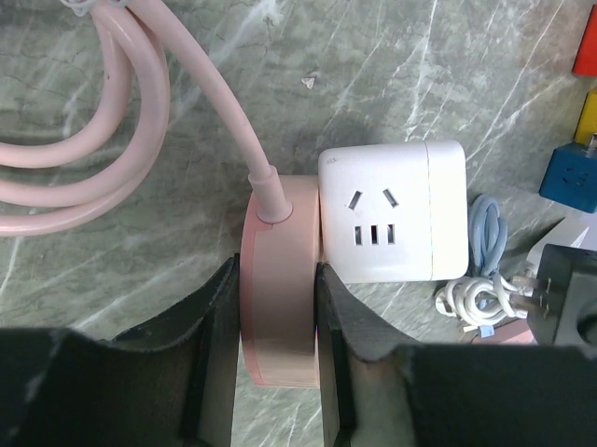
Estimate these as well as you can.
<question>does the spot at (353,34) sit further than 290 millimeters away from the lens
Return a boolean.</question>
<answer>false</answer>
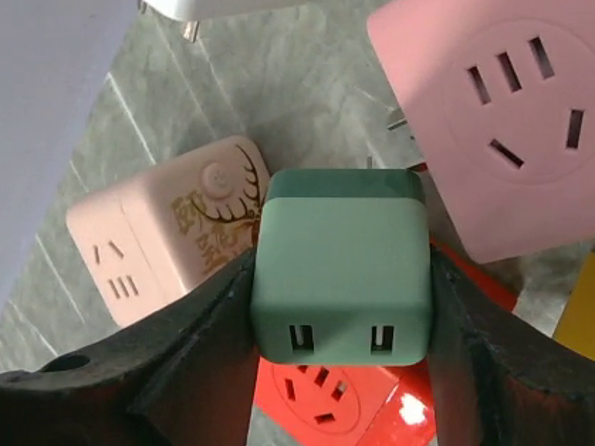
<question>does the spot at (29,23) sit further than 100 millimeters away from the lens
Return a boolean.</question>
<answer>true</answer>
